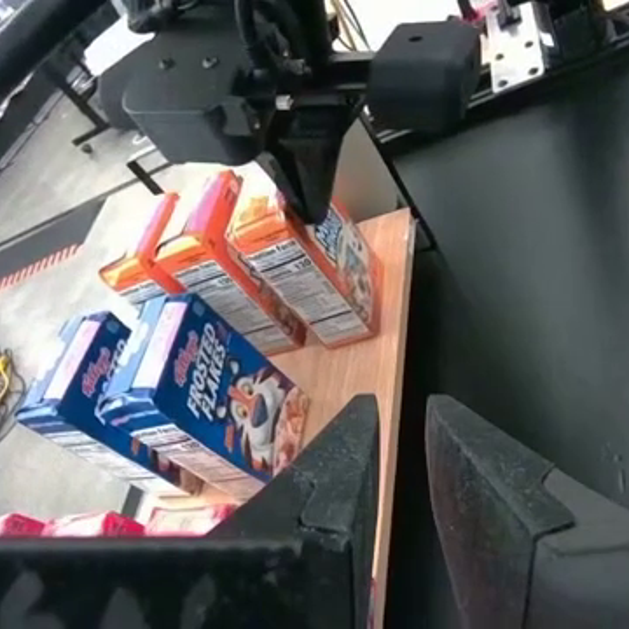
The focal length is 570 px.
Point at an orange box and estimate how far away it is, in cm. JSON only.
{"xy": [317, 262], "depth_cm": 34.2}
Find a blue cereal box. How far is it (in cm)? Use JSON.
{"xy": [56, 413], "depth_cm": 31.2}
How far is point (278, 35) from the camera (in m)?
0.22
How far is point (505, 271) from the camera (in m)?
0.43
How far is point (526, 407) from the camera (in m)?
0.36
